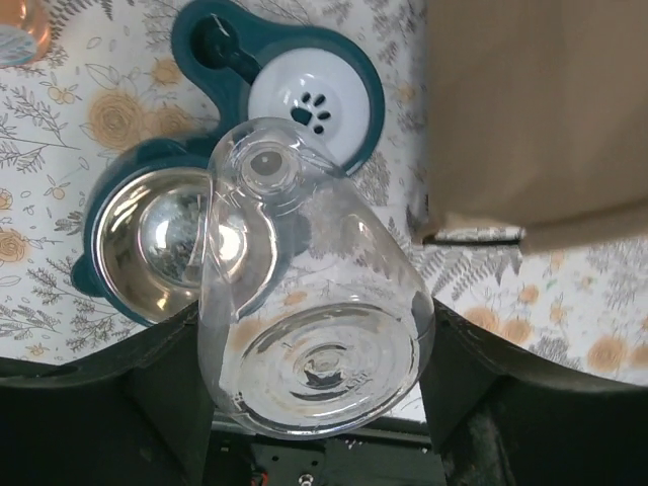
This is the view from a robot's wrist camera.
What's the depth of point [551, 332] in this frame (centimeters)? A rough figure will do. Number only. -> 39
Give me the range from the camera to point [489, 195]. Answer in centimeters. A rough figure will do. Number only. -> 23
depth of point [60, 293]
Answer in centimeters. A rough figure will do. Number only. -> 34
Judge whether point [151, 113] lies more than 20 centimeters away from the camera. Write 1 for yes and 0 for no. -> 1
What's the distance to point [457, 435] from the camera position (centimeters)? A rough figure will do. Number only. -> 9
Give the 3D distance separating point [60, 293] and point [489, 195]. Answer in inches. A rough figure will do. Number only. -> 14
